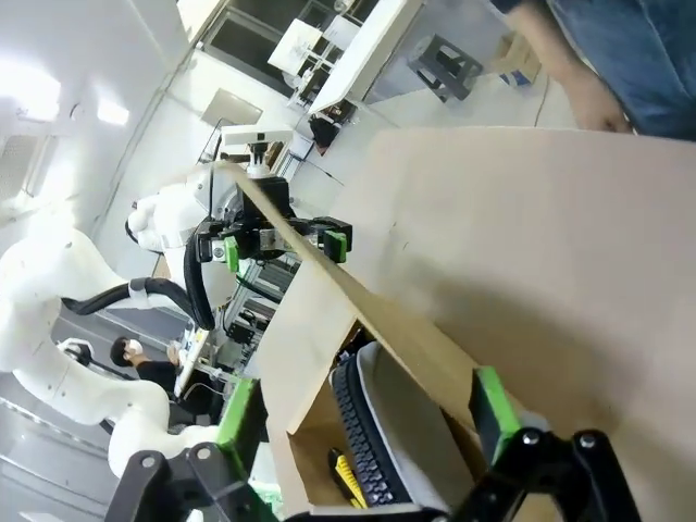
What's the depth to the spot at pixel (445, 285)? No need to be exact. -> 42 cm
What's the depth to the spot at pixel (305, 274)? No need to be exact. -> 83 cm
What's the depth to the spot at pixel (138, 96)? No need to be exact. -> 404 cm
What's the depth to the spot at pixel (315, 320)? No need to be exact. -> 68 cm
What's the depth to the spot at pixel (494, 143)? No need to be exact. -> 45 cm
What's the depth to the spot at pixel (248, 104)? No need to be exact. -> 540 cm
